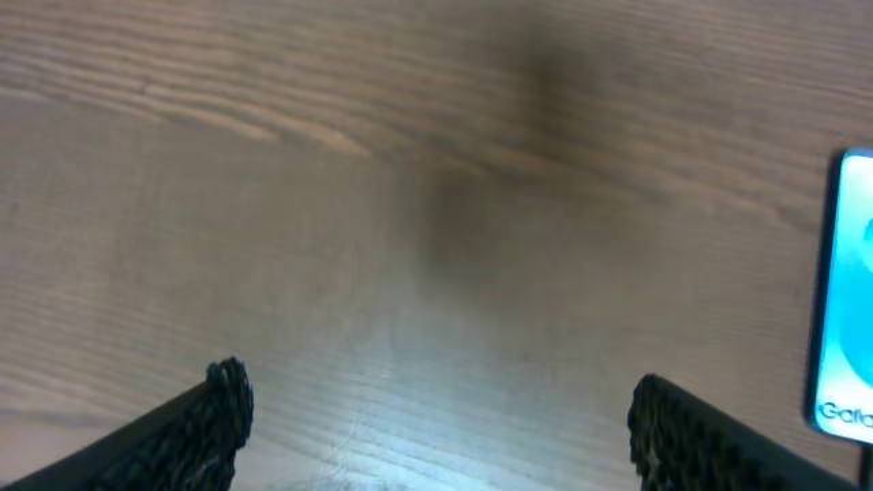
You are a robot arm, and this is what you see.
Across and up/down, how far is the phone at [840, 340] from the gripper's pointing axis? 21.4 centimeters right, then 7.6 centimeters down
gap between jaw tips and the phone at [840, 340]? ~25.6 centimeters
